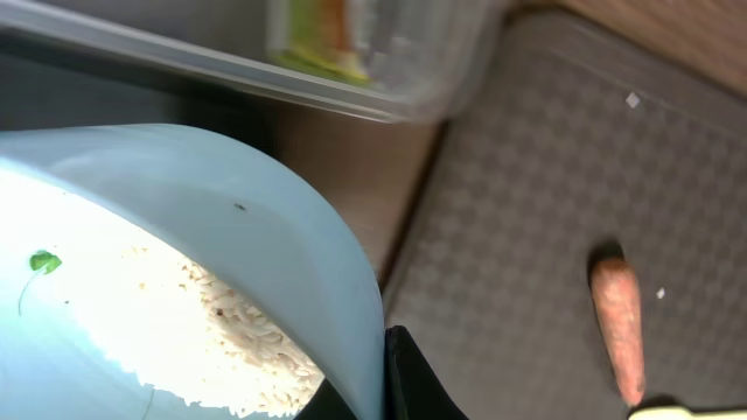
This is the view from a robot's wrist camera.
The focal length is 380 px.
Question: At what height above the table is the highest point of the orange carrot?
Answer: 29mm

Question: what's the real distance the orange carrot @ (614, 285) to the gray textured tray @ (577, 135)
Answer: 96mm

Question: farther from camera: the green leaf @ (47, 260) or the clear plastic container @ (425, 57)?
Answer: the clear plastic container

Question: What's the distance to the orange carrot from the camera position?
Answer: 234mm

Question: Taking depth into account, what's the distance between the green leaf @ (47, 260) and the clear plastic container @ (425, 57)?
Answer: 189mm

